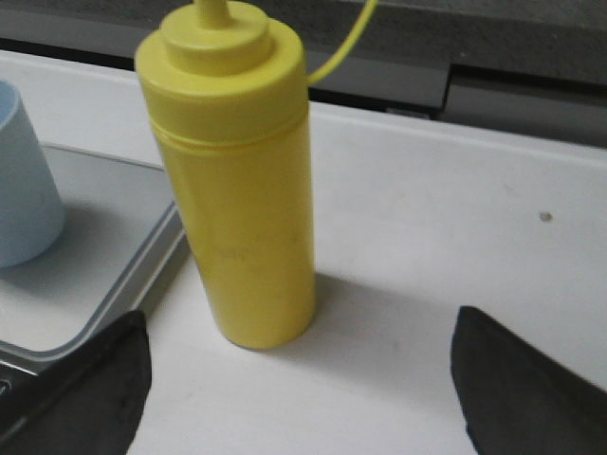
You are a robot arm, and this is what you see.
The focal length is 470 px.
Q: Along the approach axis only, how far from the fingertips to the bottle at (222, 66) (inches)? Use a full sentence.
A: The approach depth from the fingertips to the bottle at (222, 66) is about 2.4 in.
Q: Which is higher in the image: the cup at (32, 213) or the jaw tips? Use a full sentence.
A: The cup at (32, 213) is higher in the image.
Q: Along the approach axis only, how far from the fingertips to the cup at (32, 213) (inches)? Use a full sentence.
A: The approach depth from the fingertips to the cup at (32, 213) is about 5.3 in.
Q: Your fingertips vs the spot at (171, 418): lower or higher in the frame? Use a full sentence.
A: In the frame, the fingertips appear higher than the spot at (171, 418).
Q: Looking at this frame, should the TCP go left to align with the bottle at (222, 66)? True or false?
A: true
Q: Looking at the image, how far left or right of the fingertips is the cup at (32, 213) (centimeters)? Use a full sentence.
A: Centering the tool tip on the cup at (32, 213) calls for a sideways translation of 14.5 cm to the left.
